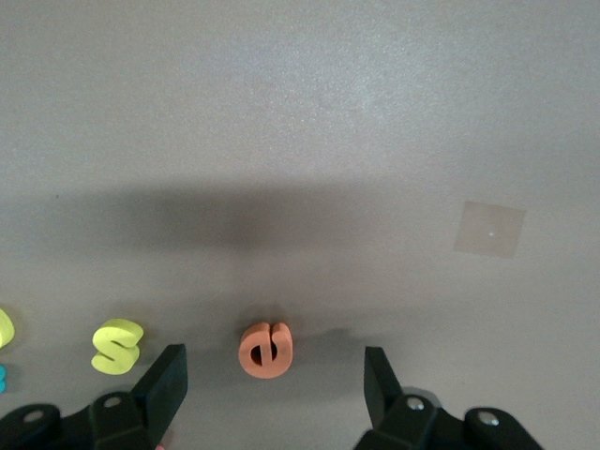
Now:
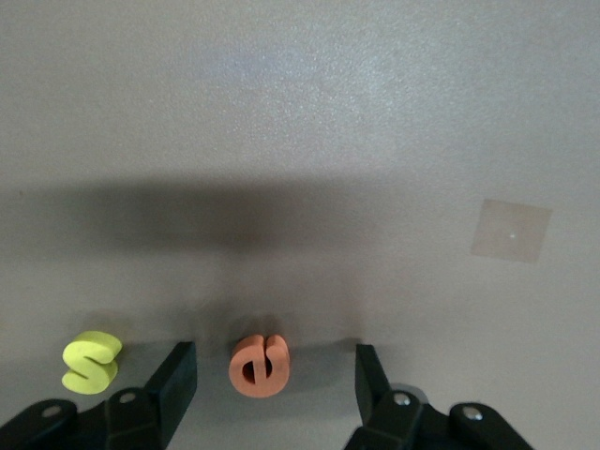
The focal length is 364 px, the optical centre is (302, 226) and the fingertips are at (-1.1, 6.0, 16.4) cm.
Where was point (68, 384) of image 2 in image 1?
[97, 365]
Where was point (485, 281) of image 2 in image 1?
[467, 275]
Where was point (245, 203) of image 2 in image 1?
[252, 206]
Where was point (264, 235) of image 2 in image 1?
[270, 234]
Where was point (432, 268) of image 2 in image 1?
[420, 263]
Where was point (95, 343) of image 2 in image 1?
[120, 329]
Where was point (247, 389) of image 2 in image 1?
[255, 370]
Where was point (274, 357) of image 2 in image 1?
[279, 342]
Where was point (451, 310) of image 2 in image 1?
[437, 301]
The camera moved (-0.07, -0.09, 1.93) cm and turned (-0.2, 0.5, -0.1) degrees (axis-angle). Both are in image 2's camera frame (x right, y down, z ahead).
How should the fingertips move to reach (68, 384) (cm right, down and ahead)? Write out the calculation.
Same point in image 1: (97, 365)
Lens distortion: small
Without the rotation = (97, 365) rotated by (0.2, -0.5, 0.1) degrees = (93, 364)
Parallax in x = 93 - 68 = 25 px
Pixels from centre = 93 - 302 = -209 px
Depth = (focal length × move right - pixels from centre × move ahead) / parallax = (364 × (-0.07) - (-209) × 1.93) / 25 = (-25.48 - (-403.37)) / 25 = 377.89 / 25 = 15.1 cm
Right of the camera ≈ -9.8 cm
Down from the camera ≈ 6.7 cm
Offset = (right, down, depth) - fingertips = (-9.8, 6.7, 15.1) - (-1.1, 6.0, 16.4) = (-8.7, 0.7, -1.3) cm
Would closing now pinch that exact spot? no
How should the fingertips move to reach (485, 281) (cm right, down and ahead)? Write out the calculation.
Same point in image 1: (467, 275)
Lens distortion: small
Without the rotation = (467, 275) rotated by (0.2, -0.5, 0.1) degrees = (463, 274)
Parallax in x = 463 - 485 = -22 px
Pixels from centre = 463 - 302 = 161 px
Depth = (focal length × move right - pixels from centre × move ahead) / parallax = (364 × (-0.07) - 161 × 1.93) / (-22) = (-25.48 - 310.73) / (-22) = -336.21 / (-22) = 15.3 cm
Right of the camera = (x - centre x) × depth / focal length = (485 - 302) × 15.3 / 364 = 7.7 cm
Down from the camera = (y - centre y) × depth / focal length = (281 - 226) × 15.3 / 364 = 2.3 cm
Offset = (right, down, depth) - fingertips = (7.7, 2.3, 15.3) - (-1.1, 6.0, 16.4) = (8.8, -3.7, -1.1) cm
Would closing now pinch that exact spot? no
